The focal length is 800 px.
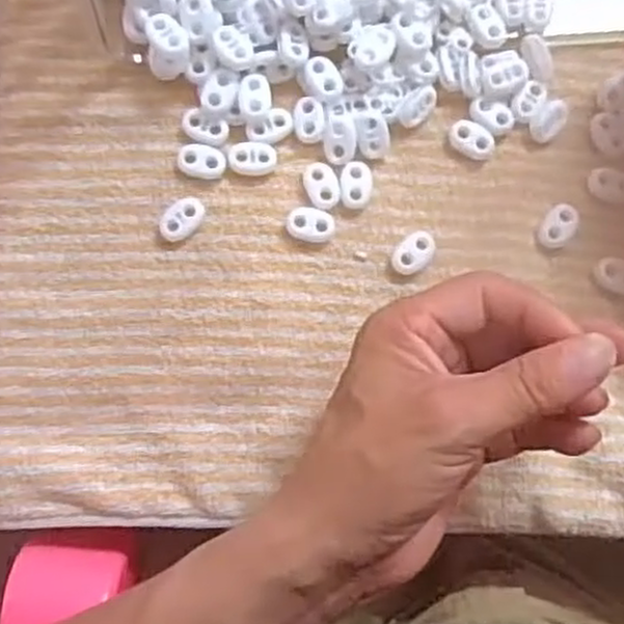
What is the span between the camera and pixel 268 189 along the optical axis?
0.376 m

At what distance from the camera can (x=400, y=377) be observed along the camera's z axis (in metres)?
0.284

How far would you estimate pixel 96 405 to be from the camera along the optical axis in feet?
1.169

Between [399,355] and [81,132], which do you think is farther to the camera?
[81,132]

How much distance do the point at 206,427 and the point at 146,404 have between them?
0.028 meters

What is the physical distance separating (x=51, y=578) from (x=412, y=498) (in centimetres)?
18.4

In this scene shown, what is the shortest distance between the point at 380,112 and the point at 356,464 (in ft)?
0.586

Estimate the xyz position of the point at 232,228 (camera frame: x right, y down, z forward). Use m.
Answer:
(-0.037, -0.039, 0.371)

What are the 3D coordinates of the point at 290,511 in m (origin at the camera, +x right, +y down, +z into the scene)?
(-0.008, 0.070, 0.281)

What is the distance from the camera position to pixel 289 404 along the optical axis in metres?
0.359

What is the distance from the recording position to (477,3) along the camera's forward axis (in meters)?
0.380

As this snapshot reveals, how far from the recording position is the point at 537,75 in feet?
1.257

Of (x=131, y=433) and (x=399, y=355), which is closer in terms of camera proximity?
(x=399, y=355)

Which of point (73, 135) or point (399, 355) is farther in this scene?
point (73, 135)

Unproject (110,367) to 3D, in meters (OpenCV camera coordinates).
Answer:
(-0.090, 0.025, 0.360)

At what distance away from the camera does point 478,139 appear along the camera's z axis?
378 mm

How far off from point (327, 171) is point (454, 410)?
15.1 centimetres

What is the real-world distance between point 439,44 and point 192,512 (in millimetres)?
244

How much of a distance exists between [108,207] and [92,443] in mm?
109

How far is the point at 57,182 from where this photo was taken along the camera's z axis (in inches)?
14.66

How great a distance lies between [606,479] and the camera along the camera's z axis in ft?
1.189
